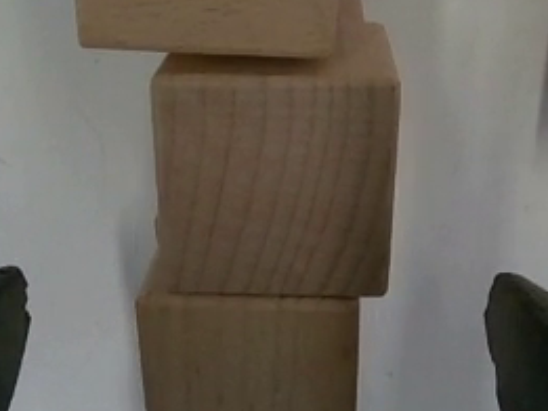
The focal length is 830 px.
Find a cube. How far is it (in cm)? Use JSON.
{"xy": [274, 149], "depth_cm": 10.0}
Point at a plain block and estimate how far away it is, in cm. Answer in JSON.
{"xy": [250, 378], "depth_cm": 11.4}
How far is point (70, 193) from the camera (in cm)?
18.6
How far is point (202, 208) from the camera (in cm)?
10.4
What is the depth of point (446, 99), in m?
0.17
